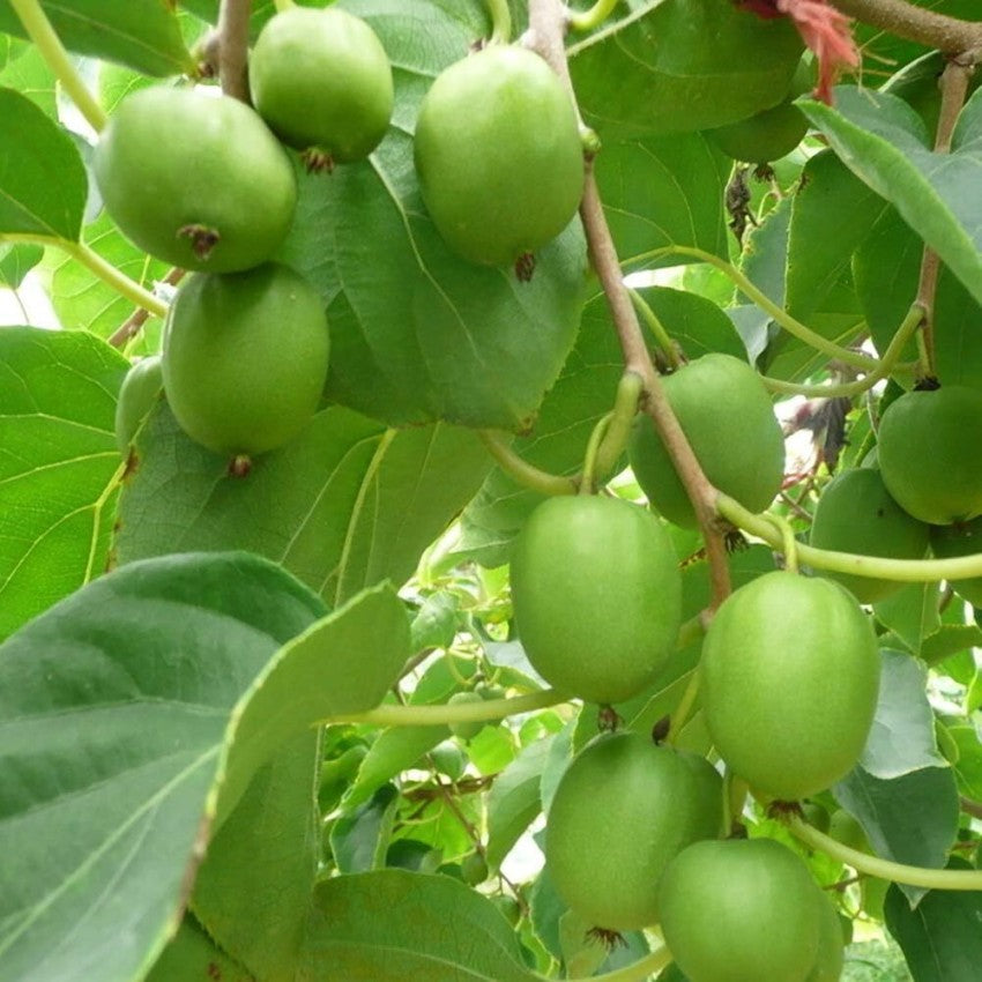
Looking at this picture, how long is the cluster of kiwi berries at x=748, y=700?
7.6 cm.
Am I right that the cluster of kiwi berries at x=748, y=700 is wider than 6 cm?
No.
The brown branch at x=943, y=144 — depth?
29.4 cm.
1 cm wide hole, the oval shaped fruit at x=789, y=683 pass or not
No.
Who is nearer to the camera, the cluster of kiwi berries at x=748, y=700 or the green leaf at x=304, y=498?
The cluster of kiwi berries.
